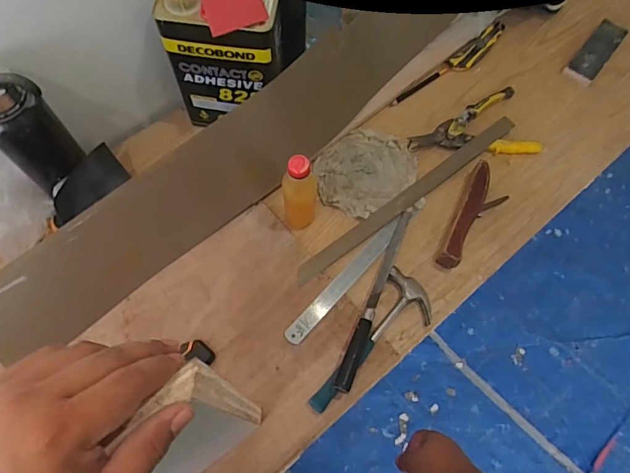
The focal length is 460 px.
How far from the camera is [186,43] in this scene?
65.3 centimetres

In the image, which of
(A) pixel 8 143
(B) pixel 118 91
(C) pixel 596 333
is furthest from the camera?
(C) pixel 596 333

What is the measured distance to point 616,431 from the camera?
3.944 ft

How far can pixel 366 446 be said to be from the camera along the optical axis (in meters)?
1.190

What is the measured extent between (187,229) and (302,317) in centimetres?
22.7

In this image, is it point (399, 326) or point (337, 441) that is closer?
point (399, 326)

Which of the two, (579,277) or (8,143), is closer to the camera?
(8,143)

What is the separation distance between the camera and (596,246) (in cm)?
143.4

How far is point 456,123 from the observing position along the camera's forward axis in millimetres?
842

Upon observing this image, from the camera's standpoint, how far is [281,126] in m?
0.728

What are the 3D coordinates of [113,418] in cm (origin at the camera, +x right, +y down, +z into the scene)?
(-10.3, 9.3, 23.5)

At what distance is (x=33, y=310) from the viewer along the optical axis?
0.659 metres

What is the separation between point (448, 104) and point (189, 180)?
0.509 metres

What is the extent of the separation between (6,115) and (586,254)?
4.950ft

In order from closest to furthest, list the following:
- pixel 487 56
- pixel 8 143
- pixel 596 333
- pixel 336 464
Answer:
pixel 8 143, pixel 487 56, pixel 336 464, pixel 596 333

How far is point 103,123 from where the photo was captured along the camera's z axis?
2.531 ft

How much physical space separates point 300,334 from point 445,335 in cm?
75.0

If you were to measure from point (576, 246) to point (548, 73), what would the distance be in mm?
726

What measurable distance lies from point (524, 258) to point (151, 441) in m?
1.334

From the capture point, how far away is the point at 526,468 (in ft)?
3.847

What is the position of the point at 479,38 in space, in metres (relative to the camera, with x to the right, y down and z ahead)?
(0.330, -0.398, 0.919)

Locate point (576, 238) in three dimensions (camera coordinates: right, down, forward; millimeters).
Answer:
(823, 7, 1438)

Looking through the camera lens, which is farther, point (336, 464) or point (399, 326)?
point (336, 464)
